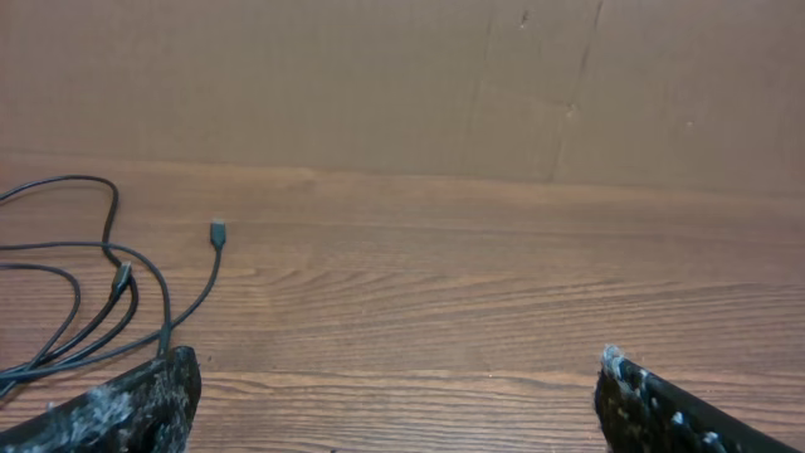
### If you want to line up with the small plug at pixel (216, 227), is it a left or a right move?
1) left 2) right
1

